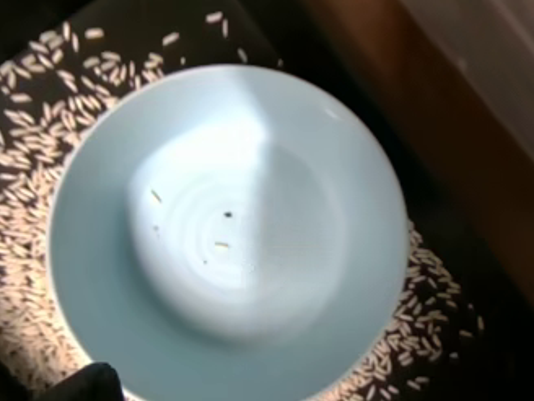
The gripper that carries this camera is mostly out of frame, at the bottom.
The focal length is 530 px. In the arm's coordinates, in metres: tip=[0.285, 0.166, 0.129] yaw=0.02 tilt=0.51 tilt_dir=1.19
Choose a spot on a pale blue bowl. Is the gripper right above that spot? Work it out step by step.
Pale blue bowl: at (228, 233)
Going straight down, the gripper lands at: (266, 284)
Gap right in the picture ≈ -0.017 m
Gap up in the picture ≈ 0.022 m
Picture right, in the arm's axes = (cos(yaw), sin(yaw)) = (cos(0.02), sin(0.02)) = (1.000, 0.020)
Picture up, in the arm's axes = (-sin(yaw), cos(yaw)) = (-0.020, 1.000)
Move = gap right × picture right + gap up × picture up = -0.017 × (1.000, 0.020) + 0.022 × (-0.020, 1.000) = (-0.017, 0.022) m
Target = tip + move = (0.285, 0.166) + (-0.017, 0.022) = (0.268, 0.188) m
Length of the move = √((-0.017)² + 0.022²) = 0.028 m
Lined up (within 0.02 m)? 0.028 ≥ 0.02, so no
